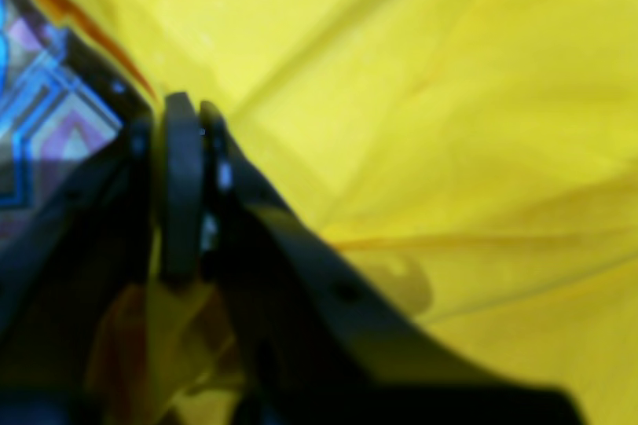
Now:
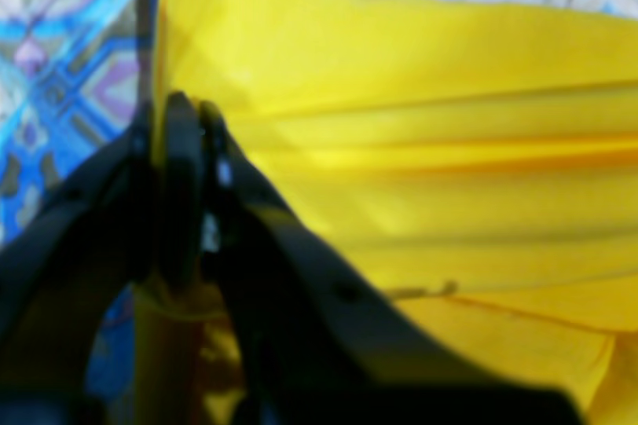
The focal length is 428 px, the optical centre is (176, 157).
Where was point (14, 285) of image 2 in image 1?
on the gripper
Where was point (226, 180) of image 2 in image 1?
on the gripper
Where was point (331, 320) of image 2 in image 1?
on the gripper
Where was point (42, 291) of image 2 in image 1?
on the gripper
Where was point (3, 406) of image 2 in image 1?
on the gripper
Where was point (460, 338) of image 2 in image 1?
out of view
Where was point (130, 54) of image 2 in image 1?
out of view
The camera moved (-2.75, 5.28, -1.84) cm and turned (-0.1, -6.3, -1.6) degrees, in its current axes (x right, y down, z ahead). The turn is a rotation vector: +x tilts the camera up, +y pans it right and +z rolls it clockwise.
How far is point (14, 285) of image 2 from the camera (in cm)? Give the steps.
Match in image 1: it moves with the camera, so can't triangulate
Depth ≈ 6.5 cm
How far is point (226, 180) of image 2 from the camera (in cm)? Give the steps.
Match in image 1: it moves with the camera, so can't triangulate
Depth ≈ 9.2 cm
